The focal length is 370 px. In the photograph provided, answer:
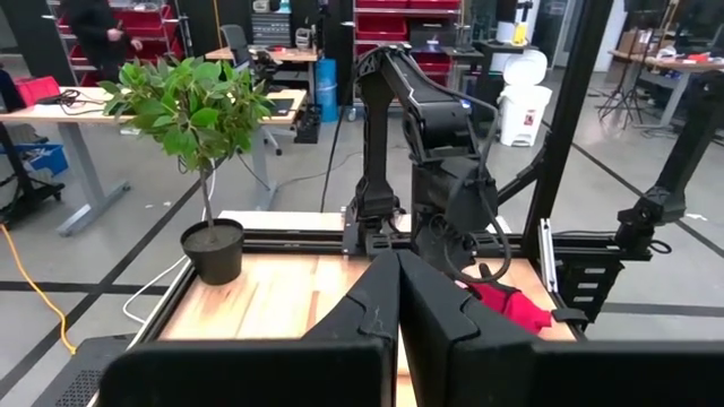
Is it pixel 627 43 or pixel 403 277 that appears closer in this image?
pixel 403 277

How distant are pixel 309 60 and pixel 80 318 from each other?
3219 mm

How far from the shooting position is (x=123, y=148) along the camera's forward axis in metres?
3.593

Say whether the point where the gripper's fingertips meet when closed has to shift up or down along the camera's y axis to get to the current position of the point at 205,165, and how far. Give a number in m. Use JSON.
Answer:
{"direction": "up", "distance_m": 0.090}

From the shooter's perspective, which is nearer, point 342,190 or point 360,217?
point 360,217

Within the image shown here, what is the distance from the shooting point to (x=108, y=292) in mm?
1895

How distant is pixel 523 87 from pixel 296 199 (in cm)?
262.8

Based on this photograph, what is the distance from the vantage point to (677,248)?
93.75 inches

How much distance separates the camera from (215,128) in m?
0.573

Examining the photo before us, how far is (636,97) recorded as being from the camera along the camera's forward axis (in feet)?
15.935

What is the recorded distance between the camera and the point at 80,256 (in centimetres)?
215.4

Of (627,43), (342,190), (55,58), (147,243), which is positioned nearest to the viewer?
(147,243)

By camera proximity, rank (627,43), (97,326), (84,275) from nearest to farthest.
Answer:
(97,326), (84,275), (627,43)

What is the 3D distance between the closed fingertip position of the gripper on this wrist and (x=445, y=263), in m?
0.381

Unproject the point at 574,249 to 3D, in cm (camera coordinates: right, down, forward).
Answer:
(48.1, 9.8, 83.7)

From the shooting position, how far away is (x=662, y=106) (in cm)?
475.7

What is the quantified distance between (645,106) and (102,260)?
622.0cm

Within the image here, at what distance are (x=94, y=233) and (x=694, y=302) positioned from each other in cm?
356.5

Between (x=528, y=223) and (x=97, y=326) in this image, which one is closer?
(x=528, y=223)

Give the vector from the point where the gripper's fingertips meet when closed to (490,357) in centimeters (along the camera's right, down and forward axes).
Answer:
(0.5, 0.0, -6.5)

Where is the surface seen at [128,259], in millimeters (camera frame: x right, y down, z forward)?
(-1390, 310, 2133)

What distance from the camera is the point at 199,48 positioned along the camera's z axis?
447.7 centimetres

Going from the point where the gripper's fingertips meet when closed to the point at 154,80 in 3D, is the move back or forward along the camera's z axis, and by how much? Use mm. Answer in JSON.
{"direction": "forward", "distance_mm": 440}

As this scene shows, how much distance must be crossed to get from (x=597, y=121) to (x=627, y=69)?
87.2 cm

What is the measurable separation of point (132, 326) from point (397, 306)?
203.6 cm

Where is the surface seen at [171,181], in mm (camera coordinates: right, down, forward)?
(-1608, -211, 3026)

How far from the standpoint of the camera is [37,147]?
290.1 cm
